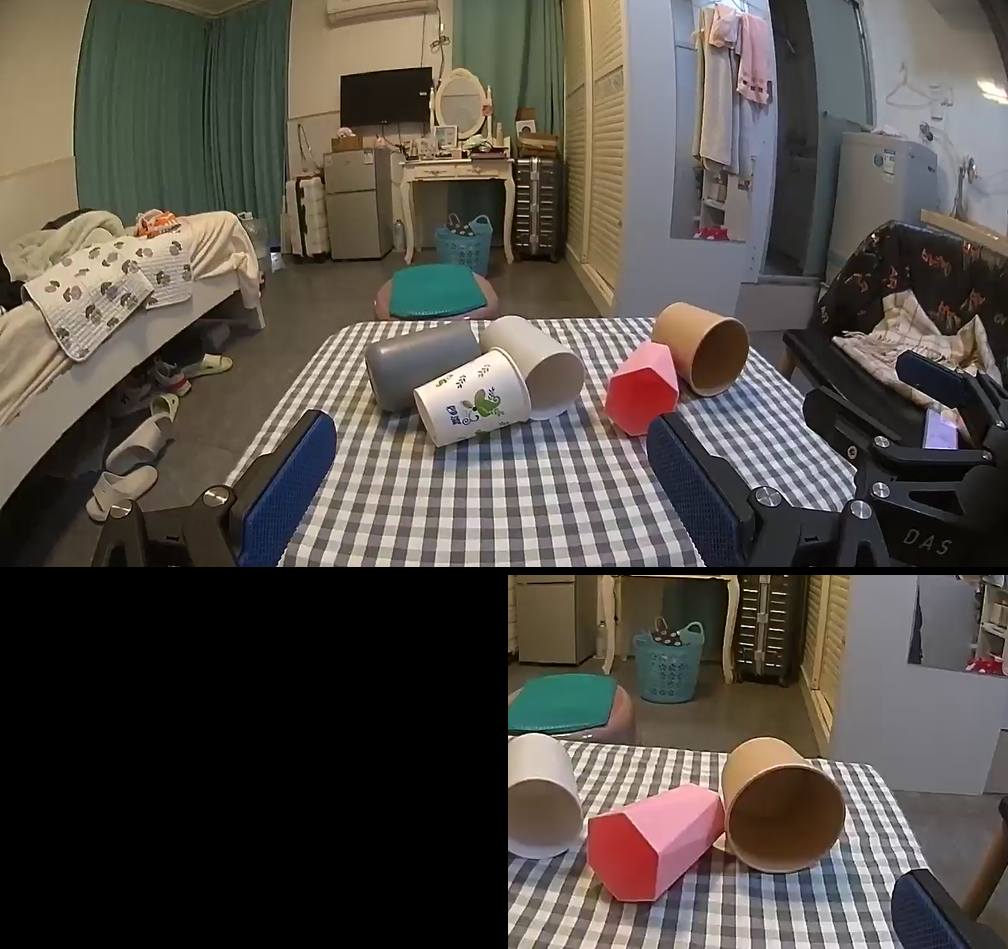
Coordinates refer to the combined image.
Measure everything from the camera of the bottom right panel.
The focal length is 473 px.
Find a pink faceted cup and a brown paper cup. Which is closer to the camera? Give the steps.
Pink faceted cup: at (657, 841), depth ≈ 28.6 cm
Brown paper cup: at (779, 803), depth ≈ 39.6 cm
Compare the depths: 28.6 < 39.6
Closer: pink faceted cup
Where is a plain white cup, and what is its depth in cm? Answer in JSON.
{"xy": [539, 799], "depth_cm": 33.1}
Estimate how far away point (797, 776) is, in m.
0.373
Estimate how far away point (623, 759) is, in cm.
51.0
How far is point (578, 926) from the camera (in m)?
0.278
